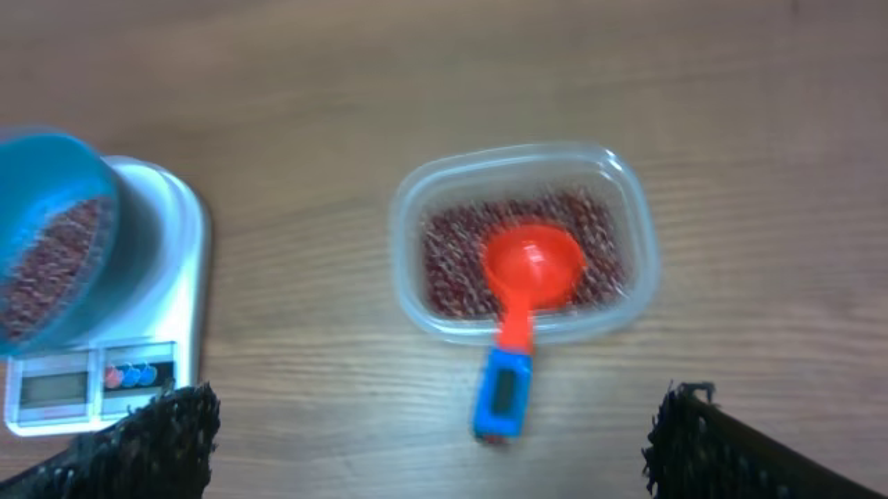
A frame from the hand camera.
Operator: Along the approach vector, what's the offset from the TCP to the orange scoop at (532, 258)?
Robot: 21.7 centimeters.
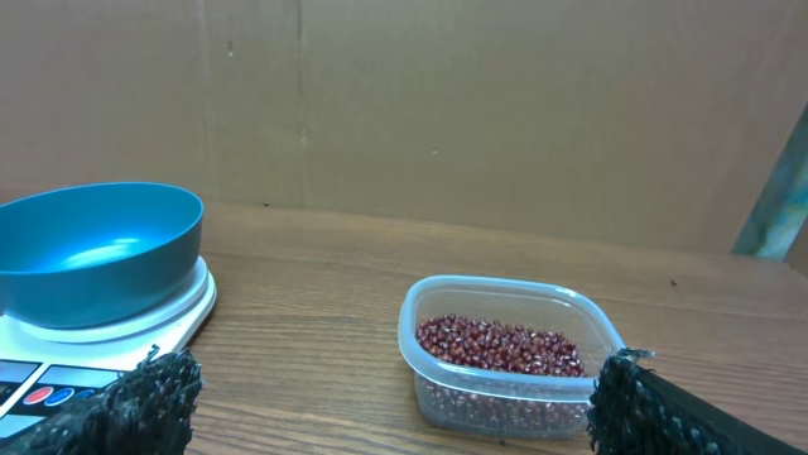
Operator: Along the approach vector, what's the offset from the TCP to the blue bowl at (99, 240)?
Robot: 28.1 centimeters.
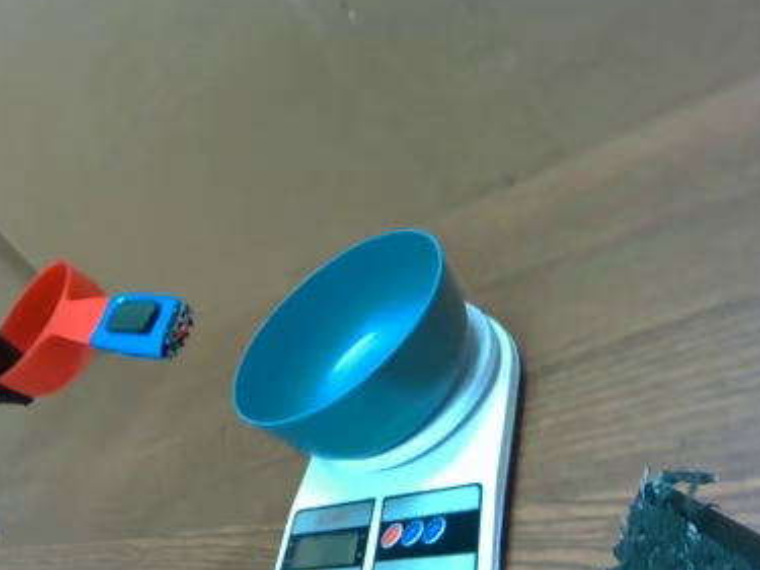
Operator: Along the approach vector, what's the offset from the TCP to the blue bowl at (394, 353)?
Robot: 23.0 centimeters.
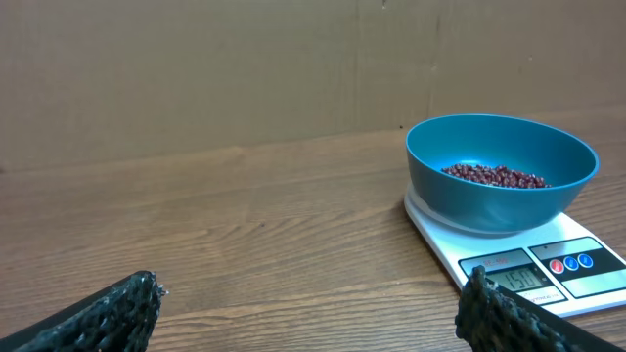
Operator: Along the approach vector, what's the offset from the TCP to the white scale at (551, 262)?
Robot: 15.3 centimeters.
